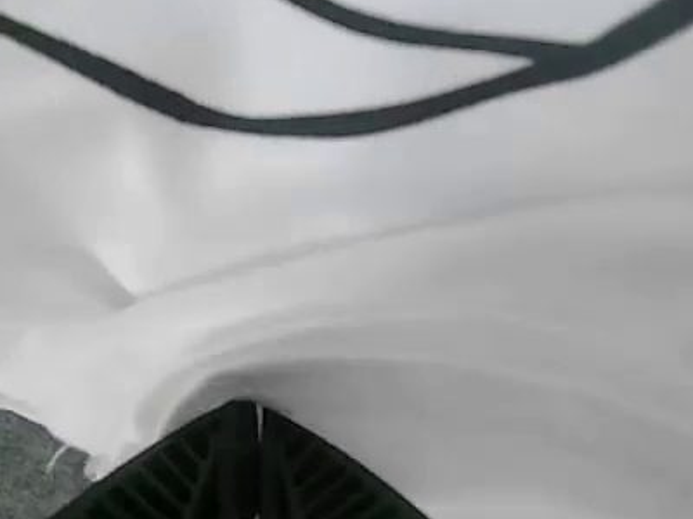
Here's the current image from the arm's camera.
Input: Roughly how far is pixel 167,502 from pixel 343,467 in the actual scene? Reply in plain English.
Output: The actual distance between pixel 167,502 and pixel 343,467 is close to 2.5 centimetres.
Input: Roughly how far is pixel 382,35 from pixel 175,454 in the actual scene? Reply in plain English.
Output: The actual distance between pixel 382,35 and pixel 175,454 is close to 6.5 centimetres.
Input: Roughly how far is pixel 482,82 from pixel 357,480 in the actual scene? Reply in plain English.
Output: The actual distance between pixel 482,82 and pixel 357,480 is close to 5.6 centimetres.
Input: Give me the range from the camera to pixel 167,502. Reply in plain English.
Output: The picture puts pixel 167,502 at a depth of 10.2 centimetres.
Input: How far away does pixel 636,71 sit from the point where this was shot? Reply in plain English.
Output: The distance between the camera and pixel 636,71 comes out to 9.9 centimetres.
